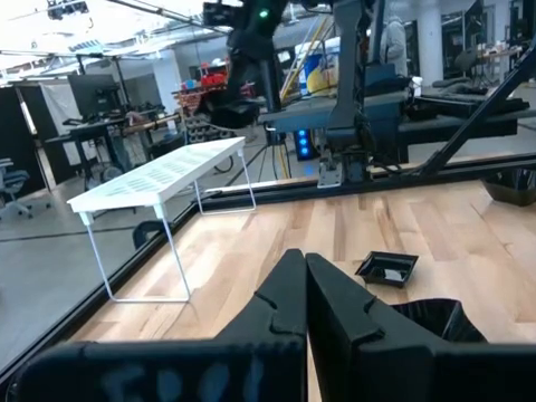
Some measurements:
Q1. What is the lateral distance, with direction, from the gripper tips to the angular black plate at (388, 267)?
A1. 4.8 inches right

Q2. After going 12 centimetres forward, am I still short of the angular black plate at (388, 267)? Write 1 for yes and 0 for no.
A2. 1

